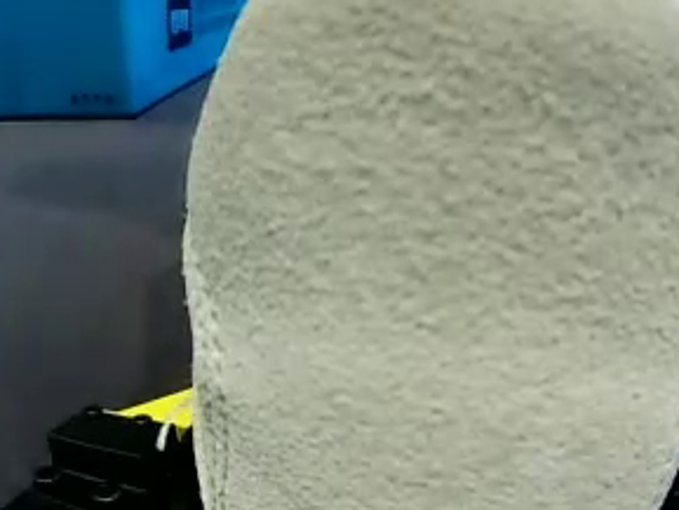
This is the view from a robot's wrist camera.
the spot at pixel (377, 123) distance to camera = 4.1 centimeters
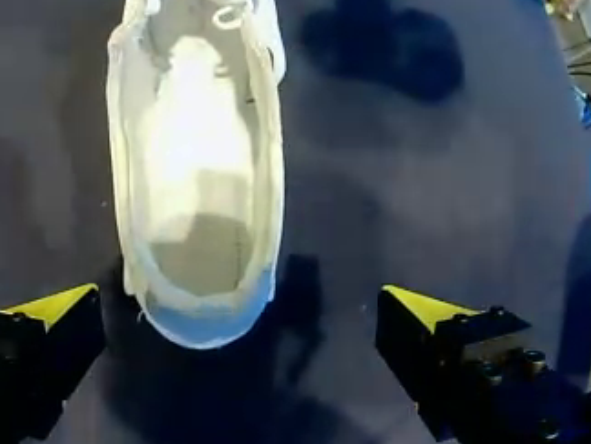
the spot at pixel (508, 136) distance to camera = 30.8 centimeters
